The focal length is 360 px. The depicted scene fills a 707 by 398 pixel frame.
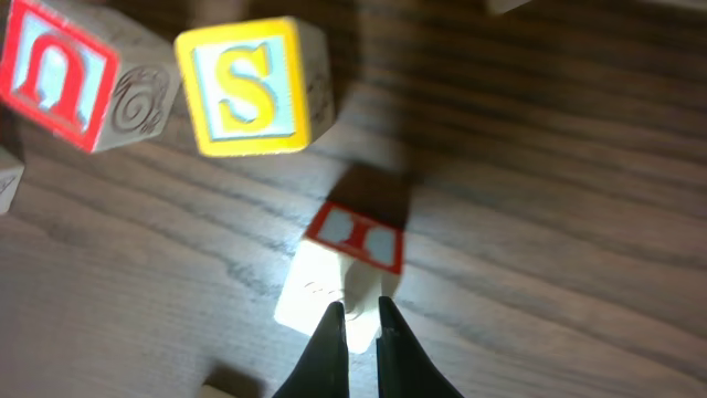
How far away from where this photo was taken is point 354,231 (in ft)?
0.365

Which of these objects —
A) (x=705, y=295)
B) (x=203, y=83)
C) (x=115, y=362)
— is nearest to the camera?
(x=203, y=83)

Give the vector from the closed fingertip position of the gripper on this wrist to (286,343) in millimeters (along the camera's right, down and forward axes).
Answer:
(-26, 26, 54)

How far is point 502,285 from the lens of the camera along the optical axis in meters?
0.124

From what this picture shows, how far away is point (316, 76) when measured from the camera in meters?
0.092

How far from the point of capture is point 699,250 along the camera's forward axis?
0.109 meters

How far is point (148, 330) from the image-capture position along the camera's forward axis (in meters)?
0.160

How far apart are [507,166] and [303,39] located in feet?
0.232

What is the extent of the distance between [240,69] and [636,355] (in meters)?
0.158

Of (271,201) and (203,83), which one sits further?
(271,201)

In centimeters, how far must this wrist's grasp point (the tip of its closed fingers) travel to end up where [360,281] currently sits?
1.3

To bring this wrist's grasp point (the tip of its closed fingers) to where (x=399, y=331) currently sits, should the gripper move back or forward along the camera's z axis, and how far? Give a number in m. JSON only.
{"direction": "back", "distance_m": 0.022}

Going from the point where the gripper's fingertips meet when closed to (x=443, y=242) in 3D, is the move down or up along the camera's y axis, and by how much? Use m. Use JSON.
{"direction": "up", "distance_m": 0.019}

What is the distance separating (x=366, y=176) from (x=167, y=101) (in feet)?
0.227

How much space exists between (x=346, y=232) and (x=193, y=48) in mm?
63

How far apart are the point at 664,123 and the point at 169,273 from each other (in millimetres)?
176

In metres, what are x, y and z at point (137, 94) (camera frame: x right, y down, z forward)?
(-0.060, -0.029, 0.100)

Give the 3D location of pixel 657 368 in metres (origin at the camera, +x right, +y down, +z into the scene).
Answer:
(0.109, 0.060, 0.126)

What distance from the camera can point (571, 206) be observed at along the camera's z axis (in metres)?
0.111

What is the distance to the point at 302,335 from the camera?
146 millimetres

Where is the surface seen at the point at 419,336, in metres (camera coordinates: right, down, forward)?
(0.027, 0.053, 0.137)

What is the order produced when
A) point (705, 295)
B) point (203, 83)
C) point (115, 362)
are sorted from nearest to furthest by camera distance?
point (203, 83)
point (705, 295)
point (115, 362)

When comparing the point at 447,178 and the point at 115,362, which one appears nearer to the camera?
the point at 447,178

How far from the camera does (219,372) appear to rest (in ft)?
0.530

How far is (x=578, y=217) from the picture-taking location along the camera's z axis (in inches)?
4.40

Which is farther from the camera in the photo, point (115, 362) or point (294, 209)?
point (115, 362)

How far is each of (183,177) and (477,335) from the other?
0.123m
